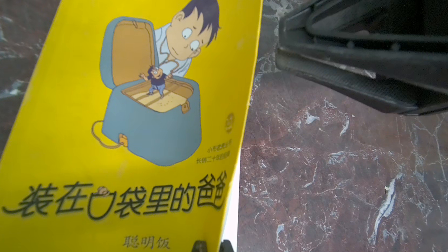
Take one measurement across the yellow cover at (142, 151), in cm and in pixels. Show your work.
Real span ~ 13.0 cm
Edges: (14, 125), (233, 170)
Apparent span = sqrt((233 - 14)**2 + (170 - 125)**2) = 224 px
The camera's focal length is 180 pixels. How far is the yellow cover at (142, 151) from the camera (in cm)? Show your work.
Depth = focal length * real span / apparent span = 180 * 13.0 / 224 = 10.4 cm
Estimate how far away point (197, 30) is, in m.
0.13
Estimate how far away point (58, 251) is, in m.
0.10
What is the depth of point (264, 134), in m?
0.18
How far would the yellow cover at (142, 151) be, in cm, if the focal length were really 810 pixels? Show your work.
Depth = focal length * real span / apparent span = 810 * 13.0 / 224 = 47.0 cm
